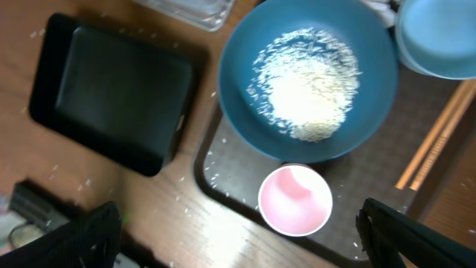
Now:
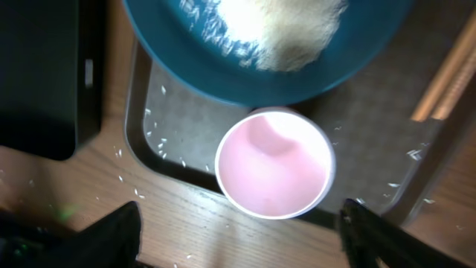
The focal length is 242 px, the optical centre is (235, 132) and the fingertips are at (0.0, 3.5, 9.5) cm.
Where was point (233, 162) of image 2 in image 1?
[268, 196]
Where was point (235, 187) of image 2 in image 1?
[269, 212]
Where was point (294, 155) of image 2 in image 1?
[307, 199]
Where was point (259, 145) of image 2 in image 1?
[285, 189]
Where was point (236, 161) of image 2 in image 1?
[269, 196]
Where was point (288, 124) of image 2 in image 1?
[306, 177]
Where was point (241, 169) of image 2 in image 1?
[272, 202]
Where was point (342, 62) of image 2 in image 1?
[345, 142]
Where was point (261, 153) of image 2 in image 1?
[285, 195]
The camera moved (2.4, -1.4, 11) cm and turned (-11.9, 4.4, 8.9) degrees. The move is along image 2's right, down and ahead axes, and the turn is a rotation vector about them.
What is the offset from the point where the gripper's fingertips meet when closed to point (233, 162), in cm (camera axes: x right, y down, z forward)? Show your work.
Same point in image 1: (268, 196)
Lens distortion: small
With the camera's turn undone = (268, 196) rotated by (11.9, -4.4, -8.9) degrees = (254, 140)
Shift in y = 140 - 162 = -22 px
Pixels from centre = 140 - 132 = 8 px
Depth = (focal length × move down - pixels from centre × move ahead) / shift = (242 × (-1.4) - 8 × 11) / (-22) = (-338.8 - 88) / (-22) = -426.8 / (-22) = 19.4 cm
Right of the camera = (x - centre x) × depth / focal length = (233 - 235) × 19.4 / 242 = -0.2 cm
Down from the camera = (y - centre y) × depth / focal length = (162 - 132) × 19.4 / 242 = 2.4 cm
Offset = (right, down, depth) - fingertips = (-0.2, 2.4, 19.4) - (0.0, 3.5, 9.5) = (-0.2, -1.1, 9.9) cm
If I closed now, would that point be between the fingertips? no
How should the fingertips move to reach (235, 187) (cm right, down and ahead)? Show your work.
Same point in image 1: (269, 212)
Lens distortion: small
With the camera's turn undone = (269, 212) rotated by (11.9, -4.4, -8.9) degrees = (257, 154)
Shift in y = 154 - 187 = -33 px
Pixels from centre = 154 - 132 = 22 px
Depth = (focal length × move down - pixels from centre × move ahead) / shift = (242 × (-1.4) - 22 × 11) / (-33) = (-338.8 - 242) / (-33) = -580.8 / (-33) = 17.6 cm
Right of the camera = (x - centre x) × depth / focal length = (235 - 235) × 17.6 / 242 = 0.0 cm
Down from the camera = (y - centre y) × depth / focal length = (187 - 132) × 17.6 / 242 = 4.0 cm
Offset = (right, down, depth) - fingertips = (0.0, 4.0, 17.6) - (0.0, 3.5, 9.5) = (0.0, 0.5, 8.1) cm
If I closed now, would that point be between the fingertips? no
